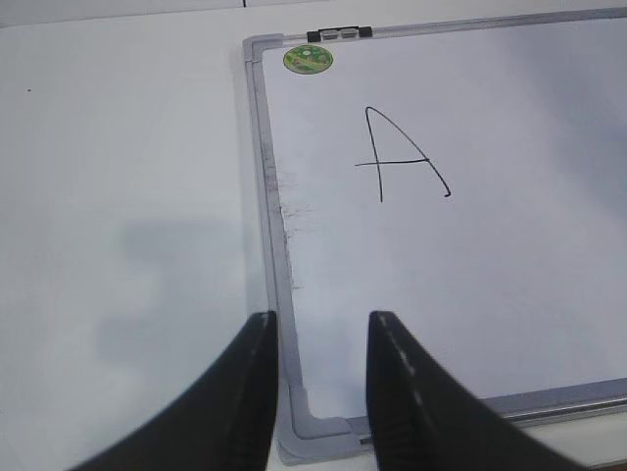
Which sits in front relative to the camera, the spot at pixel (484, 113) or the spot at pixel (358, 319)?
The spot at pixel (358, 319).
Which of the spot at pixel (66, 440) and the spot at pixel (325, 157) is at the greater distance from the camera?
The spot at pixel (325, 157).
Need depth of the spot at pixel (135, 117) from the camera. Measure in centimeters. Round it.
About 49 centimeters.
